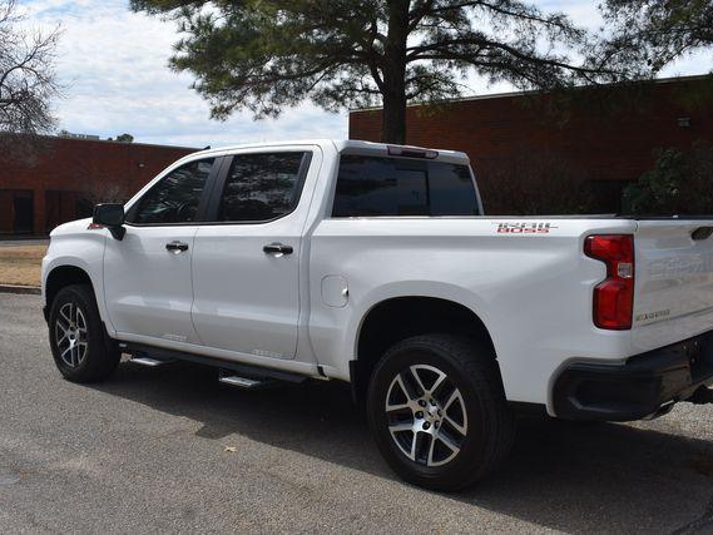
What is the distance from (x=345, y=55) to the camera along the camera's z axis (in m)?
14.4

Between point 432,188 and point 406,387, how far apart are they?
1810 millimetres

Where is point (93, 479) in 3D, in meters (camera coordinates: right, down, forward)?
(-1.51, 1.22, 4.20)

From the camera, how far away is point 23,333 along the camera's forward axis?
9045 millimetres

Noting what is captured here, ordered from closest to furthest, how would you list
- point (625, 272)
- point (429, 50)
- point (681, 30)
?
point (625, 272) → point (681, 30) → point (429, 50)

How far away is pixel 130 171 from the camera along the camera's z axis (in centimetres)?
4275

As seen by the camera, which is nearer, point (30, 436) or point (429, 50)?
point (30, 436)

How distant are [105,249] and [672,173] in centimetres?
1027

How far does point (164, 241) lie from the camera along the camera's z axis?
214 inches

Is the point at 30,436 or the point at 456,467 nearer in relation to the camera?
the point at 456,467

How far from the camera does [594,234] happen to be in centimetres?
335

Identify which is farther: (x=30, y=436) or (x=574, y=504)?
(x=30, y=436)

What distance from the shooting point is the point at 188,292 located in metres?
5.27

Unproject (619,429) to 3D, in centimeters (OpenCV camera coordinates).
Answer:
(189, 116, 517)

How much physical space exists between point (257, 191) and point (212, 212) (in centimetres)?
43

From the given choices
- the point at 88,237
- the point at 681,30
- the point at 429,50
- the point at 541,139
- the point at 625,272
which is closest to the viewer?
the point at 625,272

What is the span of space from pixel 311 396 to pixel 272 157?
211 cm

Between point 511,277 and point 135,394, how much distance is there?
3.76m

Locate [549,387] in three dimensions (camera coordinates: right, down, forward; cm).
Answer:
(94, 58, 351)

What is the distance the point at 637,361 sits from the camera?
3.45 m

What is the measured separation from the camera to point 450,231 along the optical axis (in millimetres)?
3859

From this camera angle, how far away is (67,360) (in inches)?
255

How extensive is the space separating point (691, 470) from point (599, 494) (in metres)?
0.78
